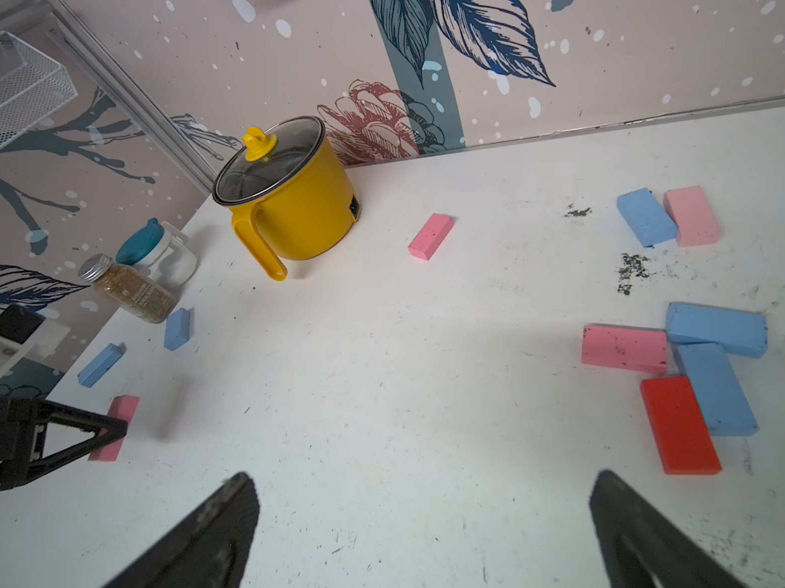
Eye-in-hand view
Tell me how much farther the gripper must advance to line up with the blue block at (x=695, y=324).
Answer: I'd say 0.170 meters.
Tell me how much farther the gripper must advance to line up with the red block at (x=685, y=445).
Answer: I'd say 0.103 meters.
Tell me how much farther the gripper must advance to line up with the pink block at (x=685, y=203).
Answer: I'd say 0.271 meters.
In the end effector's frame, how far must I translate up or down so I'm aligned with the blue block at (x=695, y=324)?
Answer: It's 0.050 meters down in the gripper's frame.
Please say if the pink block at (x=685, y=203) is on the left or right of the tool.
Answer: The answer is right.
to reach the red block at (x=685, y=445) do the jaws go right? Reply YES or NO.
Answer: YES
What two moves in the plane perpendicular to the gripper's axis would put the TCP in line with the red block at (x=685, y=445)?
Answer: Move 0.177 meters to the right and 0.100 meters down.
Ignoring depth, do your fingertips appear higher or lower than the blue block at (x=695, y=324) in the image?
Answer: In the image, the fingertips appear lower than the blue block at (x=695, y=324).
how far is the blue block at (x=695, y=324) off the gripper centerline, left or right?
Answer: 0.214 meters to the right.
